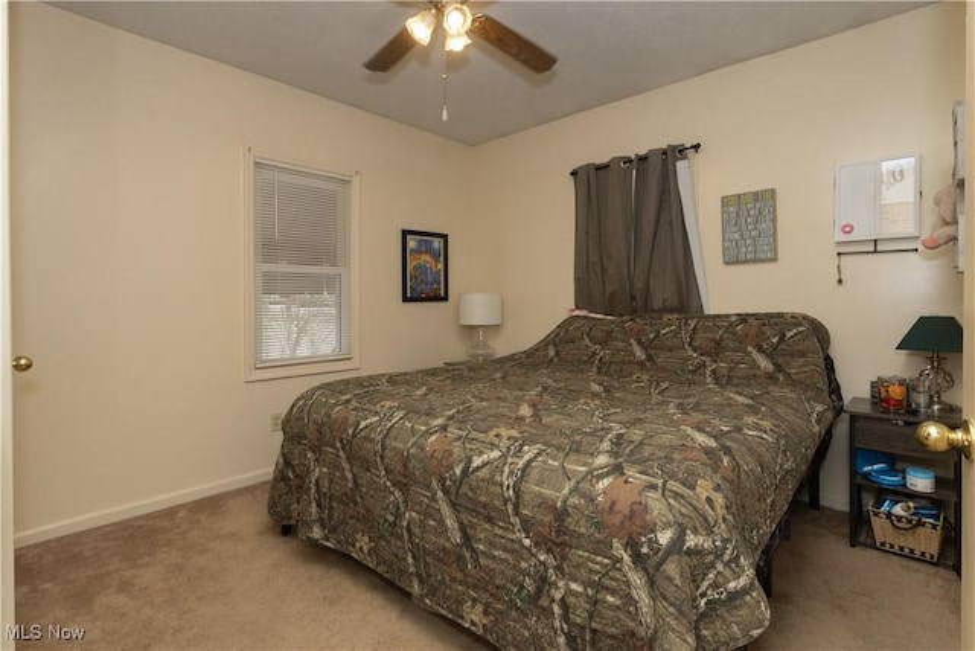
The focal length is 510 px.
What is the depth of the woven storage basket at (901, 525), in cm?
217.8
